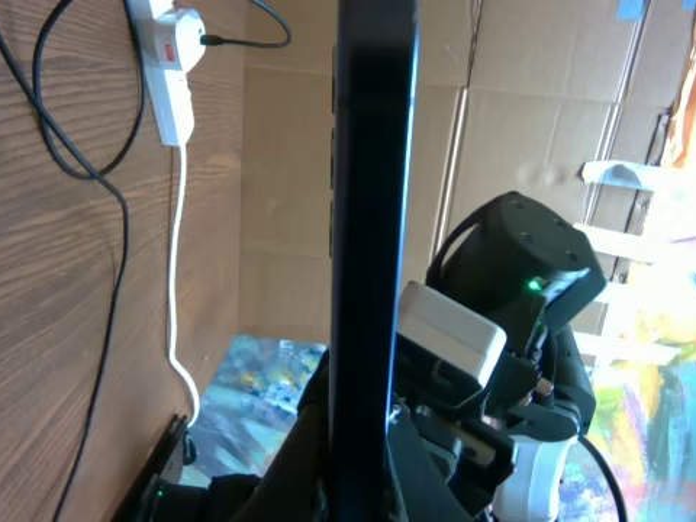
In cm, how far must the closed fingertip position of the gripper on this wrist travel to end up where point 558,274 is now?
17.6

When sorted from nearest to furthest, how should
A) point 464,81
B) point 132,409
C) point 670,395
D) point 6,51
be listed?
point 6,51 → point 132,409 → point 464,81 → point 670,395

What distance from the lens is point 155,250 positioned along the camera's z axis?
22.67 inches

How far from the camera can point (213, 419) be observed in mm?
1191

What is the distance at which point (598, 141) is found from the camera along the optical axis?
95.0 centimetres

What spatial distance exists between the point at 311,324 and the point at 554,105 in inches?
27.07

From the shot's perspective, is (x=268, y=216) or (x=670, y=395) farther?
(x=670, y=395)

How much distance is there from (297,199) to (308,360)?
39.8 centimetres

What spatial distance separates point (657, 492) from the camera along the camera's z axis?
1.24 meters

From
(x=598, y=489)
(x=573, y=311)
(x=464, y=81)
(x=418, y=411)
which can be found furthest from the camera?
(x=598, y=489)

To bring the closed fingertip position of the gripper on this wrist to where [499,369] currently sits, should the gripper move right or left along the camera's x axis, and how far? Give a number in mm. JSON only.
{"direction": "right", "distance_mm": 60}

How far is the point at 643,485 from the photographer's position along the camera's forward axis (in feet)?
4.07

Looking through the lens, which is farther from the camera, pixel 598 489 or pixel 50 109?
pixel 598 489

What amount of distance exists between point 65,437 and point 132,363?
0.13 m

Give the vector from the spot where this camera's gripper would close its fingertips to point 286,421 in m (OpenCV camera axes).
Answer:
(-0.156, 0.378, 1.111)

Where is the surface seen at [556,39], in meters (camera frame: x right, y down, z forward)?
(0.390, -0.415, 0.890)

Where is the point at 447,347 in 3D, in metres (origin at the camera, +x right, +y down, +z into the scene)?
(0.036, 0.031, 0.172)

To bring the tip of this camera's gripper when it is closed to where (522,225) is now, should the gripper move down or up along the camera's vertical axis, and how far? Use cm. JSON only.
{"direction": "up", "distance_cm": 5.2}

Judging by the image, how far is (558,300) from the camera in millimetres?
253

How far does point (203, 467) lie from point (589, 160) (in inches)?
46.14

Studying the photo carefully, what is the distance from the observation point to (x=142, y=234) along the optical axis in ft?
1.75

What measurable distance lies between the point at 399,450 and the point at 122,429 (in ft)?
1.82

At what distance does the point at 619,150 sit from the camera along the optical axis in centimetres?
95.5

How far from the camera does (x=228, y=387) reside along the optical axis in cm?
117.2

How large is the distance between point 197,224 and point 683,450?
4.264ft

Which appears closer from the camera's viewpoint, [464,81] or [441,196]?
[464,81]

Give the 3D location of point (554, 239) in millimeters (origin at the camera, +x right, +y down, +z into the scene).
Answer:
(109, -11, 252)
